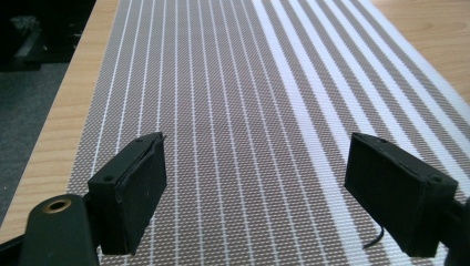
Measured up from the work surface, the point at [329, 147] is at 0 mm.
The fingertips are 43 mm off the work surface.
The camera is 139 mm above the work surface.
